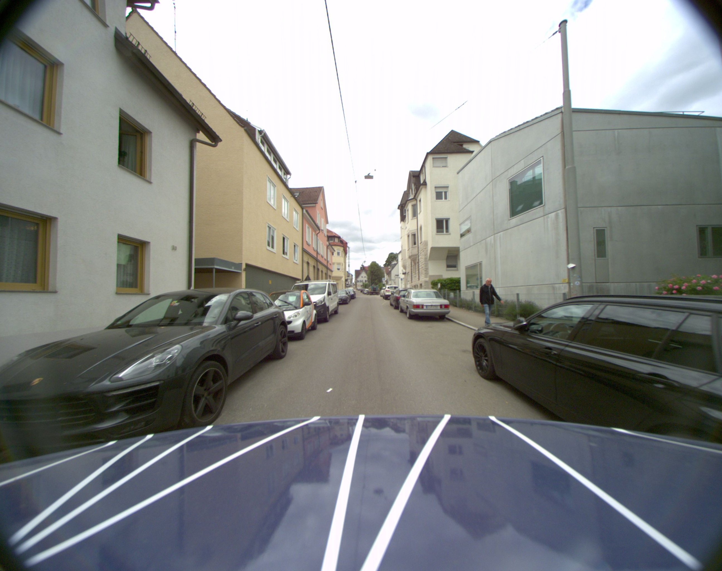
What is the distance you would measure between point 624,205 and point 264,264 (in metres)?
16.1

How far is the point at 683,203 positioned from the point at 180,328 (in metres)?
16.7

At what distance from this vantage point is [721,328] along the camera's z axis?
170 centimetres

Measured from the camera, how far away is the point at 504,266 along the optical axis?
514 inches

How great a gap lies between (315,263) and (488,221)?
1792 centimetres

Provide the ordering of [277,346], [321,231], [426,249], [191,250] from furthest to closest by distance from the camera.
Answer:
1. [321,231]
2. [426,249]
3. [191,250]
4. [277,346]

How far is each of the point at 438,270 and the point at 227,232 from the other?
19588 mm

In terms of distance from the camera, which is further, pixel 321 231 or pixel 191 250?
pixel 321 231

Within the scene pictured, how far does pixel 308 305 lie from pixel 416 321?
5219 millimetres

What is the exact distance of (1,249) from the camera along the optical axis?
13.6 ft

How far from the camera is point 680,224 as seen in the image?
955 centimetres

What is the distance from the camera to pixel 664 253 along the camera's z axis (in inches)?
376

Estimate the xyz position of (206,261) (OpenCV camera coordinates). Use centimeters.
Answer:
(-718, -124, 1169)

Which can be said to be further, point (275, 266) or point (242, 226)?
point (275, 266)

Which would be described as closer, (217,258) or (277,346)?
(277,346)

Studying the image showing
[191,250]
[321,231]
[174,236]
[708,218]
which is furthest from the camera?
[321,231]

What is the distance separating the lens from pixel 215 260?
11.7 meters

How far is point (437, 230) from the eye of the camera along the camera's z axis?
24134mm

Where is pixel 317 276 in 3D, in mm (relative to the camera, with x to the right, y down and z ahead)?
(-4982, -1371, 28440)

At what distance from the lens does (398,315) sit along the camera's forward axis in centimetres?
1420

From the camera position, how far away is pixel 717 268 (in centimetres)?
950

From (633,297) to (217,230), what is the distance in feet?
58.6

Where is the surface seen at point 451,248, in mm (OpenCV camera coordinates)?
(8619, -3838, 24458)
